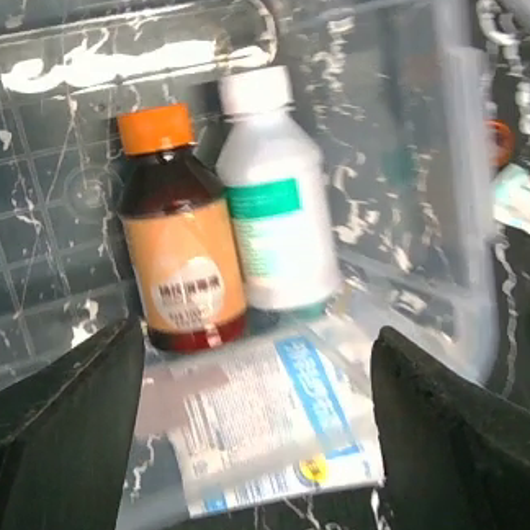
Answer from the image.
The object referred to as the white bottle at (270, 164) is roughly 10.0 cm long.
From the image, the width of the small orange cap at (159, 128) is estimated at 1.6 cm.
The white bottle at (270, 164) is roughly 4.0 cm across.
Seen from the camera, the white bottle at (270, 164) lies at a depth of 25.8 cm.
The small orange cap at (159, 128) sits 24.7 cm from the camera.
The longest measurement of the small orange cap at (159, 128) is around 2.7 cm.
